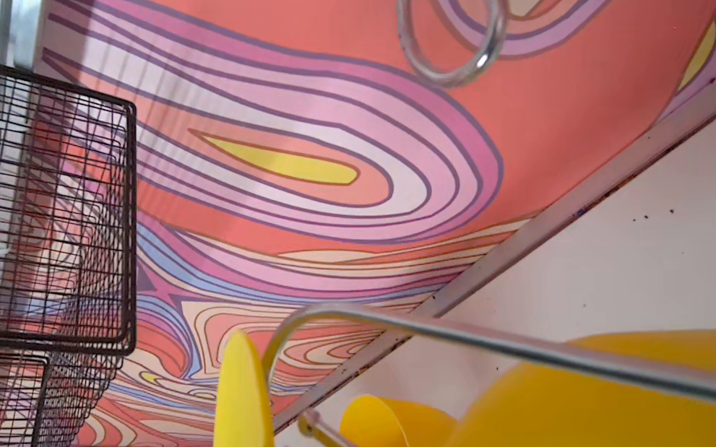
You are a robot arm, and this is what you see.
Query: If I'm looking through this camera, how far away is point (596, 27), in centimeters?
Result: It's about 36.4 centimeters away.
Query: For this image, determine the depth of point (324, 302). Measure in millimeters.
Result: It's 572 millimeters away.
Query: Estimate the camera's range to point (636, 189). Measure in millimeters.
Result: About 429 millimeters from the camera.
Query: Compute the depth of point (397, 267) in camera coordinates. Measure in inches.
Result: Close to 21.7 inches.
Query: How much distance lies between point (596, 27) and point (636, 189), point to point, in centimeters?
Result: approx 13.1 centimeters
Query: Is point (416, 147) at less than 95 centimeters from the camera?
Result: Yes
